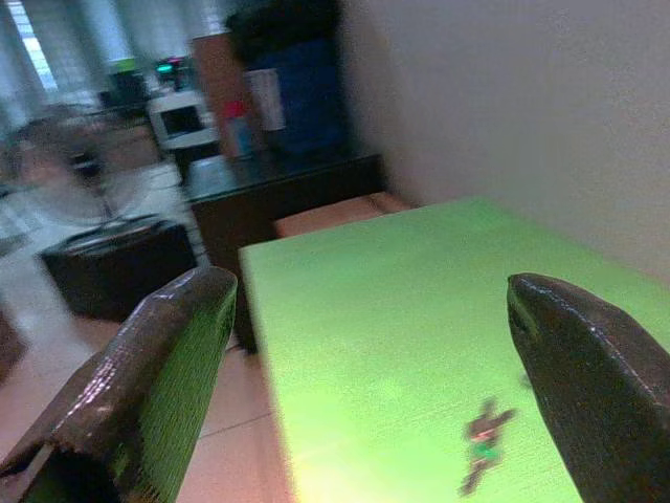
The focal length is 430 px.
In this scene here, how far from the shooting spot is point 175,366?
69 mm

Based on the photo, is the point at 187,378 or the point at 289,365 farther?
the point at 289,365

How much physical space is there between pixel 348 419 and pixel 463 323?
0.572 ft

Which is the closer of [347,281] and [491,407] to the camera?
[491,407]

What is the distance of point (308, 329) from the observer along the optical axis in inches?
19.20

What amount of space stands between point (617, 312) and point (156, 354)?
0.257 feet

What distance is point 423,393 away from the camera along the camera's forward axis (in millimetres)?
383

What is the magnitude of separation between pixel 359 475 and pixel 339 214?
752 millimetres

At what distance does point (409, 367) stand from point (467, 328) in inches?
3.40

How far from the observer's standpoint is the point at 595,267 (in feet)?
1.719

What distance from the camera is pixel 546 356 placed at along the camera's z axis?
83mm

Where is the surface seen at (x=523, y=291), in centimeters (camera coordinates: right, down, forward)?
(4.0, 0.8, 9.0)

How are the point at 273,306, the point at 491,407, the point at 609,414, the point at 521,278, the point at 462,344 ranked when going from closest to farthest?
the point at 609,414, the point at 521,278, the point at 491,407, the point at 462,344, the point at 273,306

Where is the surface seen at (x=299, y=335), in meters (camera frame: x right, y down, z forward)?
(-0.045, 0.091, 0.480)

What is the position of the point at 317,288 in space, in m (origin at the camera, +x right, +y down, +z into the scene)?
(-0.029, 0.045, 0.565)

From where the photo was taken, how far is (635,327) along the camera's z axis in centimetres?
7.0

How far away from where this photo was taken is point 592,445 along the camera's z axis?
0.235 ft

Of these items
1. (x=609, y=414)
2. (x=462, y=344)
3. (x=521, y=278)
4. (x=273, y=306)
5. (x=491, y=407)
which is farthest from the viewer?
(x=273, y=306)

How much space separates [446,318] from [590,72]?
1.109 ft

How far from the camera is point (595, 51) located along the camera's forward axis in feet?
1.579

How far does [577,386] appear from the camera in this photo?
7.4 cm

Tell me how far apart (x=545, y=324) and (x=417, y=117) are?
87.4cm
